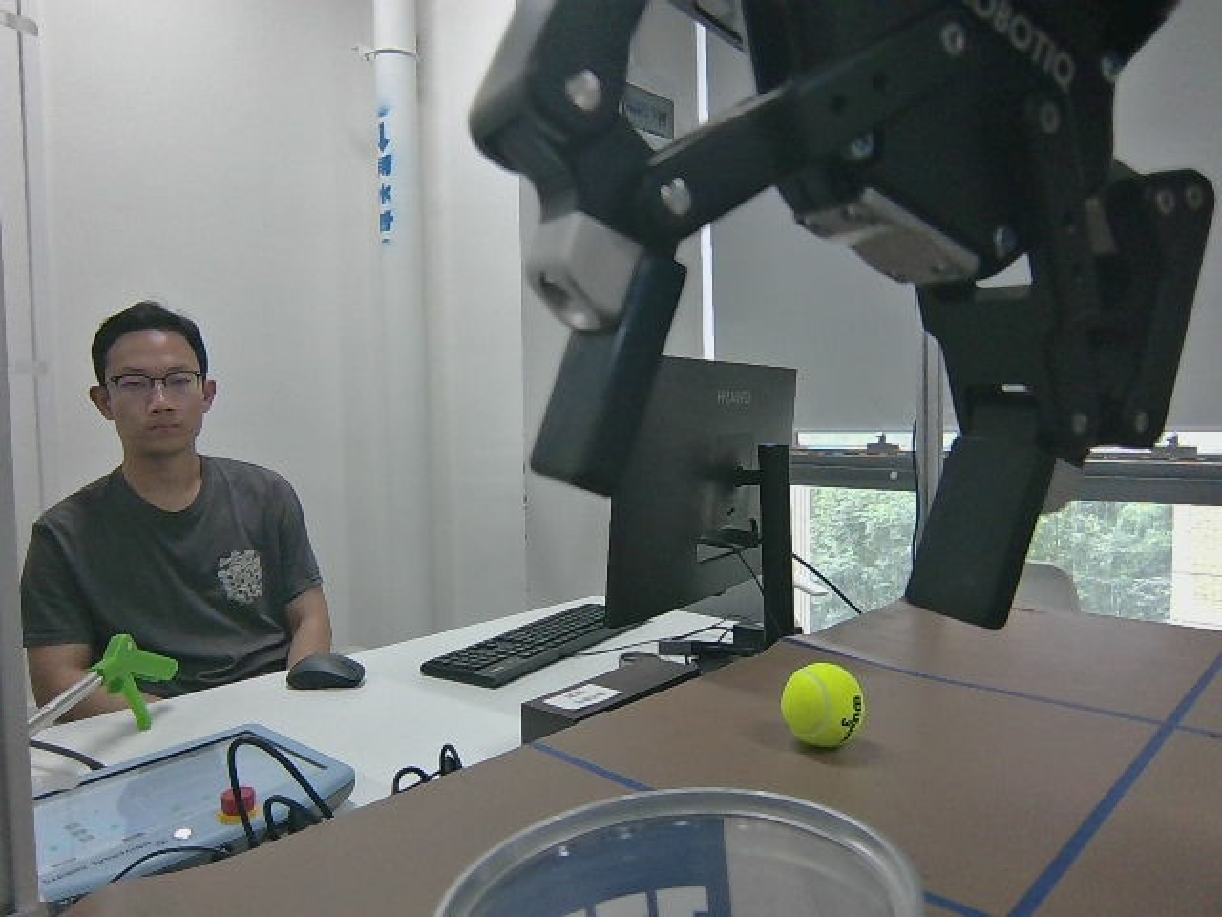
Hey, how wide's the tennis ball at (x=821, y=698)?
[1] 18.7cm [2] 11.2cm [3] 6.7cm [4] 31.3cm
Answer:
[3] 6.7cm
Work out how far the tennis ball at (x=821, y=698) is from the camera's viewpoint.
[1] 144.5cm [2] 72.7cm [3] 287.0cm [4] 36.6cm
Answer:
[2] 72.7cm
